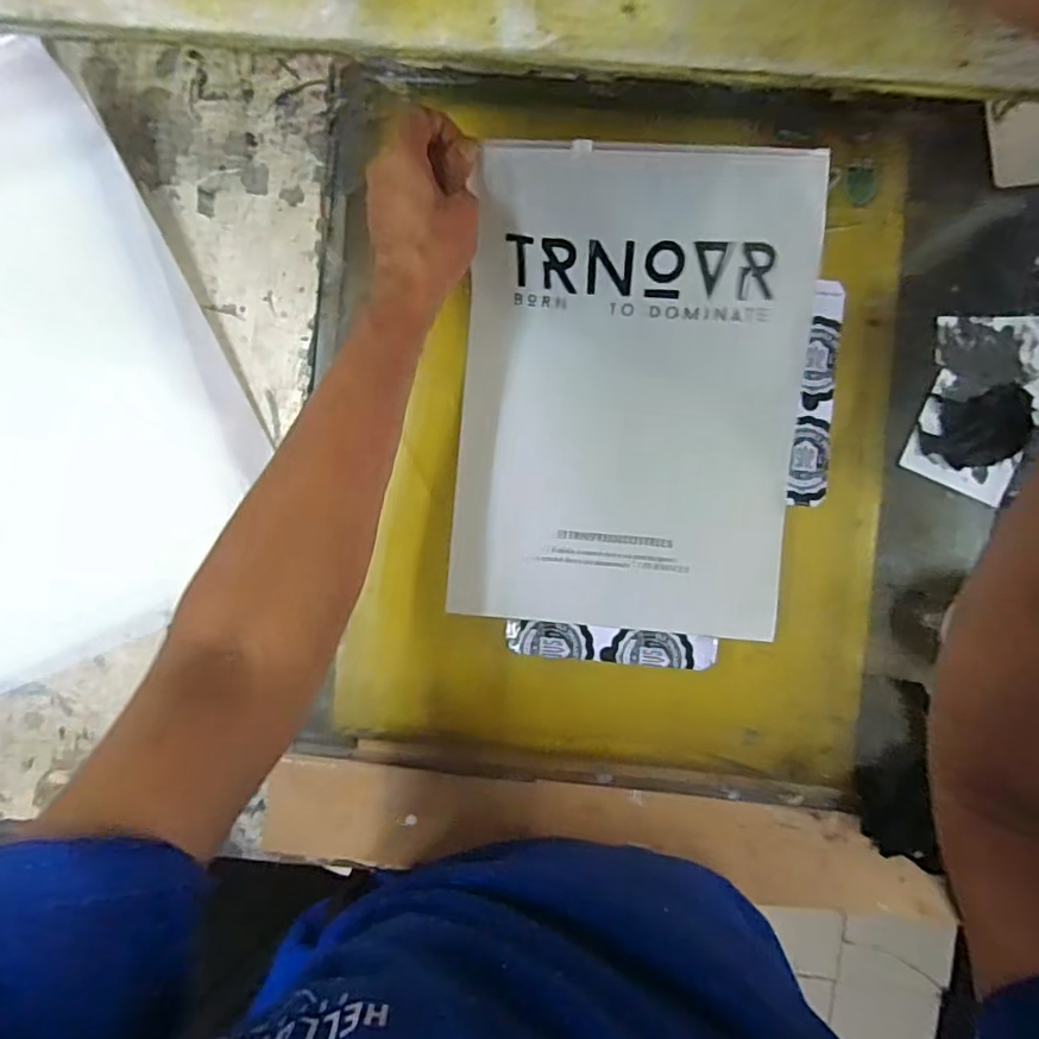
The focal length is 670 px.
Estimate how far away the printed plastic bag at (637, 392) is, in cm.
48.0
